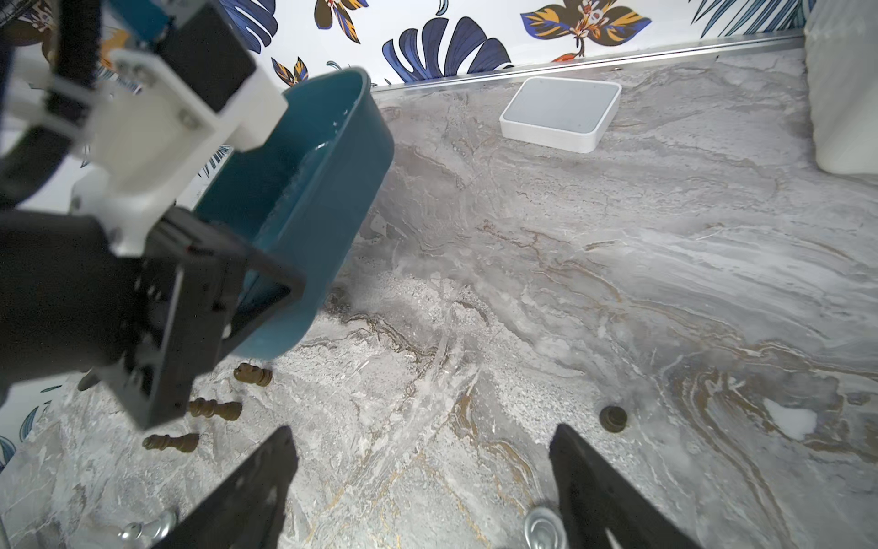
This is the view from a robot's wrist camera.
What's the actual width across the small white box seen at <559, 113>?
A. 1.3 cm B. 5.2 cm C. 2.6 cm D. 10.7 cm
D. 10.7 cm
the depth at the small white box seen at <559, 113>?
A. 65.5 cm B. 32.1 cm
B. 32.1 cm
